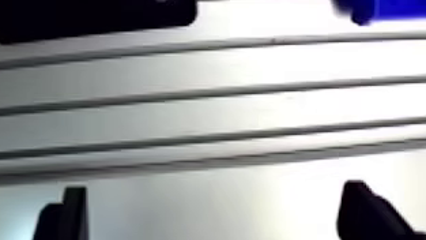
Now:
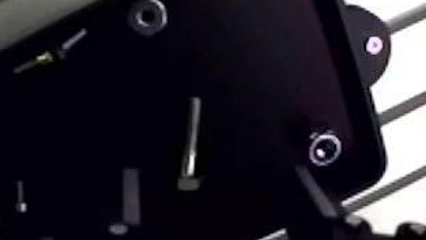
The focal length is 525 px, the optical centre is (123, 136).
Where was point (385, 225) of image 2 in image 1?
[195, 72]
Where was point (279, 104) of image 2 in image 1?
out of view
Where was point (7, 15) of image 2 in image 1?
out of view
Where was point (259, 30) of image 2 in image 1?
out of view
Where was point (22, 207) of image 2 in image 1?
out of view
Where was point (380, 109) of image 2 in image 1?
out of view
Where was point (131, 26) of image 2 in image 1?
out of view
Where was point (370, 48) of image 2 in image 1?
out of view
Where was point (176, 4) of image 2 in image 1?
out of view
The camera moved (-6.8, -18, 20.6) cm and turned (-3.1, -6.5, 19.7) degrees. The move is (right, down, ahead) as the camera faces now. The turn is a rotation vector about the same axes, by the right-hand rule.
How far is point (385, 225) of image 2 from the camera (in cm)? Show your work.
Same point in image 1: (195, 72)
Lens distortion: too large to triangulate
Estimated depth ~ 30.0 cm
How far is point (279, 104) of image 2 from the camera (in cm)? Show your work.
Same point in image 1: out of view, so can't triangulate
Estimated depth ~ 25.3 cm
